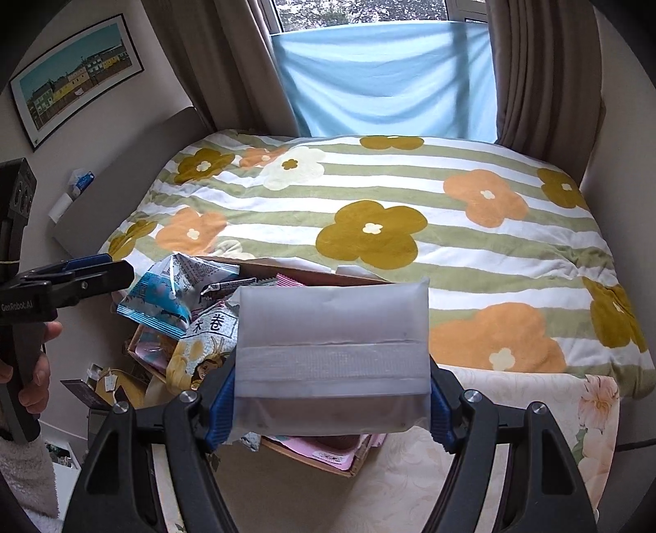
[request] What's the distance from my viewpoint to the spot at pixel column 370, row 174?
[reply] 82.0 cm.
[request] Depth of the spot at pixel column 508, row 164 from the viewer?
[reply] 71.5 cm.
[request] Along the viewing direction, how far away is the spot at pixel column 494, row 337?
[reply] 38.3 cm.
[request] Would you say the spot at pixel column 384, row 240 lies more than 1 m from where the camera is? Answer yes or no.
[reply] No.
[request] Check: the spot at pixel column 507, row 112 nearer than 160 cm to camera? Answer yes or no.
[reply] Yes.
